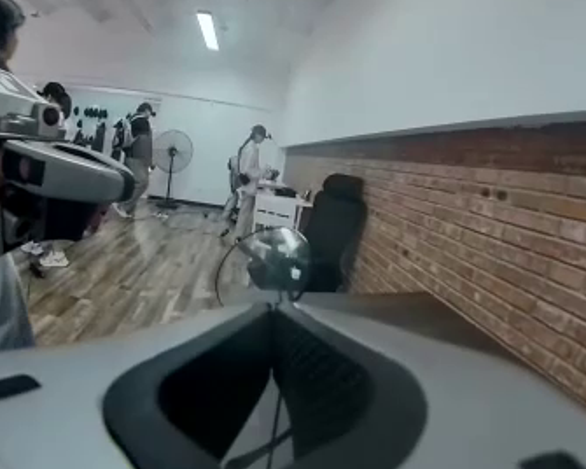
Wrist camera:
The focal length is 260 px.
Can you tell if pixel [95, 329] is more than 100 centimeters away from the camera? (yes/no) yes
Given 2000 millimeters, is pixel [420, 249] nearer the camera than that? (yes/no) yes
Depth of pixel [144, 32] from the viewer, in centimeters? 354.1 centimeters
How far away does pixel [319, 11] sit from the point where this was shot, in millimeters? 2535 millimeters
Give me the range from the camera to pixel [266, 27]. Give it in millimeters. 3207 millimeters
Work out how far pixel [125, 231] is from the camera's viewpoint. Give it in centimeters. 308.1 centimeters
